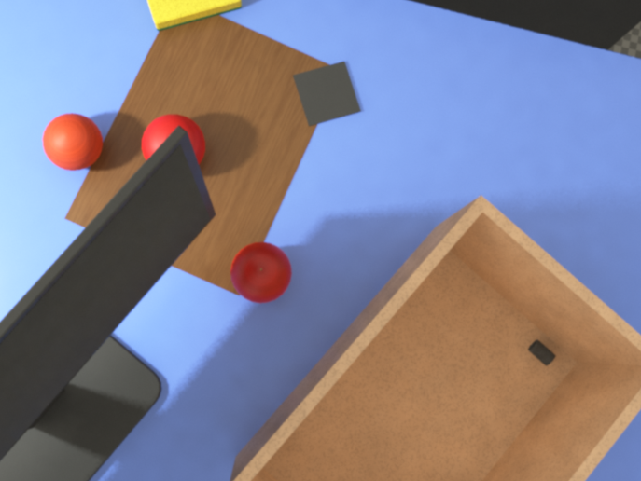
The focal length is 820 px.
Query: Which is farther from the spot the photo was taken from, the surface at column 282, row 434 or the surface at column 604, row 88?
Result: The surface at column 604, row 88
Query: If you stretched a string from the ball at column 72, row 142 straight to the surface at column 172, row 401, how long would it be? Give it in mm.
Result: About 332 millimetres
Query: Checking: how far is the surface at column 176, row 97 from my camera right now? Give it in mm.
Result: About 1052 millimetres
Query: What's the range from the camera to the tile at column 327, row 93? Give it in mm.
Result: About 1064 millimetres
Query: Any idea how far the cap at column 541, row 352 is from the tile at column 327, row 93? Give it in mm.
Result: About 427 millimetres
